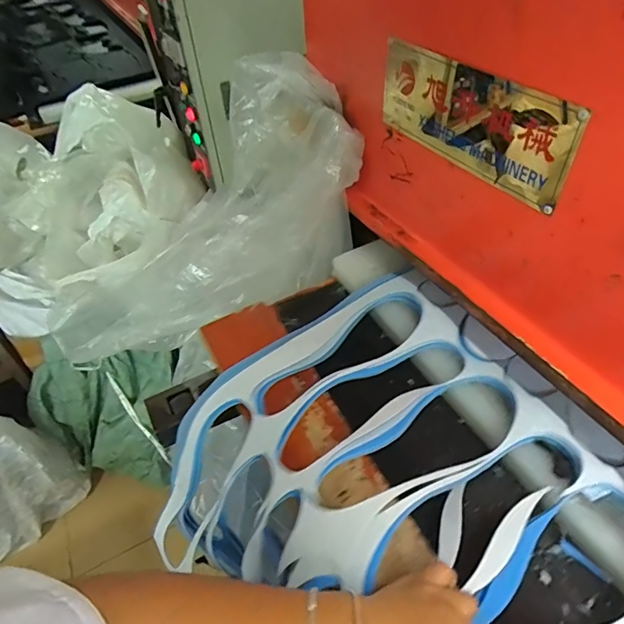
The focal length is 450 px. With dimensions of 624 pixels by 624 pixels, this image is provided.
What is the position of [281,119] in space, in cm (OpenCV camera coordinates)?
(-5.1, -31.9, 74.9)

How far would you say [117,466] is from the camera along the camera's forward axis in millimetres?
1386

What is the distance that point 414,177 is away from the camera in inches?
24.30

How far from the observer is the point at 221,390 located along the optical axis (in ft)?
1.97

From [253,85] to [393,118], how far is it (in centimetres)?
26.5

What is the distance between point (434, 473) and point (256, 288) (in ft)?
1.41

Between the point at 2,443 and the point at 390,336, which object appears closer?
the point at 390,336

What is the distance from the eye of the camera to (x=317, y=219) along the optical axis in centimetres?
70.0

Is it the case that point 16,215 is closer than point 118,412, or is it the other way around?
point 16,215

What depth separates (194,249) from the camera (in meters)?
0.84

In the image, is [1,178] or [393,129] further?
[1,178]

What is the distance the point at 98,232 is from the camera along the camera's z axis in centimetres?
112.1

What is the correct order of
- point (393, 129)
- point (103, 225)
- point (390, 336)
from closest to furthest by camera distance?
point (393, 129) → point (390, 336) → point (103, 225)

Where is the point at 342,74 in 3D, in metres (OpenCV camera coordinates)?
(0.056, -0.427, 0.810)

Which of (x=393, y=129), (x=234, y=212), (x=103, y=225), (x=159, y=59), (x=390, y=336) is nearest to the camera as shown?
(x=393, y=129)

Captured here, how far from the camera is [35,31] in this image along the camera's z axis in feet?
4.36

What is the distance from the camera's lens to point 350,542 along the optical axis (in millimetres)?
417

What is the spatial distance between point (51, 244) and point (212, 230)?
64.0 centimetres

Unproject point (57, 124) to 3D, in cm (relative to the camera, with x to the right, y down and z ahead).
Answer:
(-69.2, -51.1, 122.9)

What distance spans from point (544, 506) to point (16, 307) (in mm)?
1291

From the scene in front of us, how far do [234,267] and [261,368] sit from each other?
0.19 m

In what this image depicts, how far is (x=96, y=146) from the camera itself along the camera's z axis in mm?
1124

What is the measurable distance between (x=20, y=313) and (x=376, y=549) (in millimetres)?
1182
